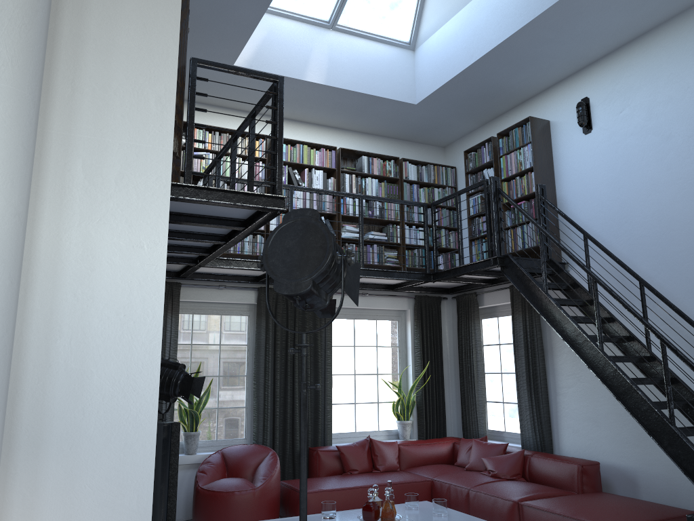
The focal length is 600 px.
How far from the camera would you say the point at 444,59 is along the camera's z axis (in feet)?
21.9

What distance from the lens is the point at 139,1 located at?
2127mm

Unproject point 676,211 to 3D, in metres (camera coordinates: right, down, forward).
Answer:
(2.87, -0.22, 5.24)

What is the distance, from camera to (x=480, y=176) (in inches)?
289

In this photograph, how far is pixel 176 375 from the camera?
5.52m

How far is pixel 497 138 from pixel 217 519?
16.4ft

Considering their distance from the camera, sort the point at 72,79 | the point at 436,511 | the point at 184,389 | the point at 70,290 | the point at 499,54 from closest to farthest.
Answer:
the point at 70,290
the point at 72,79
the point at 436,511
the point at 184,389
the point at 499,54

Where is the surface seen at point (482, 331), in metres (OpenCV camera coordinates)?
(1.72, 1.21, 7.65)

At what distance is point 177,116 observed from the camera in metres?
3.69

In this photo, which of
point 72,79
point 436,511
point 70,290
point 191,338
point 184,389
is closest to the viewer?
point 70,290

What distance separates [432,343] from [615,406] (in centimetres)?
249

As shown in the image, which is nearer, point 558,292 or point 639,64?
point 639,64

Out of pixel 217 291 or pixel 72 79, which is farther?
pixel 217 291

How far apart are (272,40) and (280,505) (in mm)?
4817

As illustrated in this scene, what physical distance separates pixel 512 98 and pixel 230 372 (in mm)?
4515

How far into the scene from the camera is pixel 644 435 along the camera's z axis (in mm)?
5323

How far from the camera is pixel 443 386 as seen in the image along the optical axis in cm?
760

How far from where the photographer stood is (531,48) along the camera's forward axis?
5935 mm

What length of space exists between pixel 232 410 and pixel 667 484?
169 inches

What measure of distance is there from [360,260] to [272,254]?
4109mm

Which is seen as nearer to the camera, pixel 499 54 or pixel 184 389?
pixel 184 389

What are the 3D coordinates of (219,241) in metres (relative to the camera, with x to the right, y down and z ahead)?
(-1.01, 0.04, 4.75)

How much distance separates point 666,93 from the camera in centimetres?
542
